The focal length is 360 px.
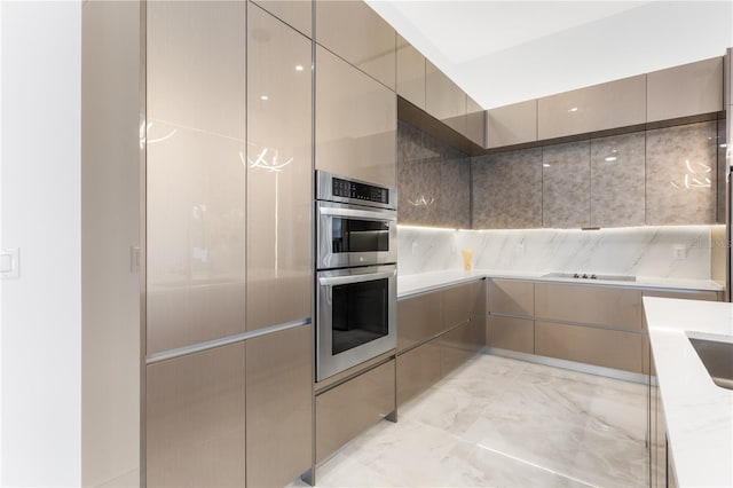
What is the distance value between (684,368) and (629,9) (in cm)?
392

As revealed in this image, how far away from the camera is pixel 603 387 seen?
3041 mm

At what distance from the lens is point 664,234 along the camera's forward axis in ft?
11.4

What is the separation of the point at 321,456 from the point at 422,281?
1.70 meters

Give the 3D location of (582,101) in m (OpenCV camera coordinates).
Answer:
(2.05, -1.35, 3.45)

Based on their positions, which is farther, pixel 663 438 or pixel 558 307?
pixel 558 307

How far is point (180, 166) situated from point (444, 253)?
3.32 m

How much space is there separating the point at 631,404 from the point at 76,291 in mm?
3549

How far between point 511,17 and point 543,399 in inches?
134

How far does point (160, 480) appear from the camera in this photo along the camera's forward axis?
1229mm

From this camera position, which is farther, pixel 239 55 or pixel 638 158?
pixel 638 158

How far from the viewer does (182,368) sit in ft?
4.21

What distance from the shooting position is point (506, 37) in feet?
12.6

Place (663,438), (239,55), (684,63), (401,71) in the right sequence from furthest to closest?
(684,63), (401,71), (239,55), (663,438)

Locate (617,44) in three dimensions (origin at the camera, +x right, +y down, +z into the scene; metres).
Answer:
(2.44, -1.94, 3.53)

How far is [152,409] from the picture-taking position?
120 centimetres

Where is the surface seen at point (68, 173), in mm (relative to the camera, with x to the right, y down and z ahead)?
(-1221, -288, 1489)

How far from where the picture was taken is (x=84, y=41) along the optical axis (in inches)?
60.0

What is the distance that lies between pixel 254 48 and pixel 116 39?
500 mm

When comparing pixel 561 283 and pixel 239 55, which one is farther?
pixel 561 283

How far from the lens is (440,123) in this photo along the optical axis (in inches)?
124

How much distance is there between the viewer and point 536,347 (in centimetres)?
360

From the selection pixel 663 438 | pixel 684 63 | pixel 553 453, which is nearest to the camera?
pixel 663 438
